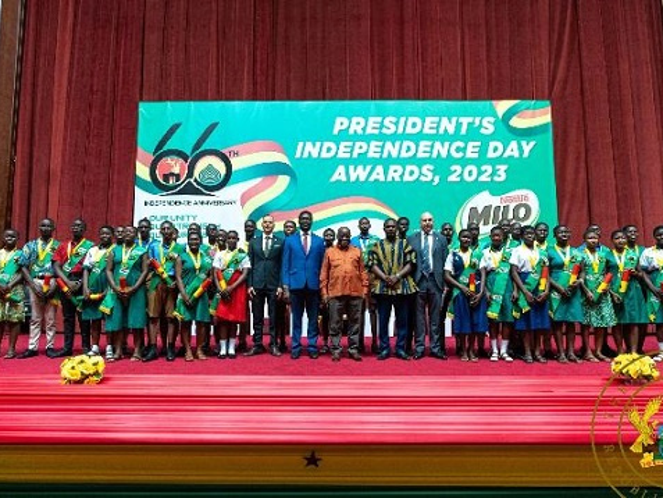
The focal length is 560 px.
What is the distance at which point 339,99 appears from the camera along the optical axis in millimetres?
8210

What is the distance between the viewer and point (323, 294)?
498 cm

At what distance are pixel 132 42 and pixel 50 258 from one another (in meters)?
4.56

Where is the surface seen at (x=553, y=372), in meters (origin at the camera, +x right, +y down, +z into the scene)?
(1.72, 0.95, 4.28)

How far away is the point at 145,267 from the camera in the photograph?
4.90m

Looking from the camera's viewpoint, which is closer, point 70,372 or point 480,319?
point 70,372

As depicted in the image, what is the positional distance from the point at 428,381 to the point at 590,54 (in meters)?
6.60

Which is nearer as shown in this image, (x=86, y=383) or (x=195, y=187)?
(x=86, y=383)

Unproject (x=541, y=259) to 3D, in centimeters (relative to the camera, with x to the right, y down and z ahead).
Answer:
(184, 9, 487)

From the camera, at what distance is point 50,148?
8.30 m

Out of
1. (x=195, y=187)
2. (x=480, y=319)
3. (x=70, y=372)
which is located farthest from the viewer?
(x=195, y=187)

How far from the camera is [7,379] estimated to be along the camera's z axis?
396 cm

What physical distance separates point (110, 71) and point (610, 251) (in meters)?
7.17

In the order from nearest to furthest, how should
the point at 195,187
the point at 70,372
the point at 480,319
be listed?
the point at 70,372, the point at 480,319, the point at 195,187

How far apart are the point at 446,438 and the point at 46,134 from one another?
7.64 m

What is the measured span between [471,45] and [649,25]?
2632 mm

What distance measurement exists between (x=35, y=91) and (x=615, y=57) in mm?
8587

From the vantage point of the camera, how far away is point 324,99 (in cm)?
825

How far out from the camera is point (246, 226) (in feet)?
18.5

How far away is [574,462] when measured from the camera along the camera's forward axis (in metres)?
2.95

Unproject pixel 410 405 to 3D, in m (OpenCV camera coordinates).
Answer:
(0.48, 0.95, 3.41)

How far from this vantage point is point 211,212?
25.6 ft
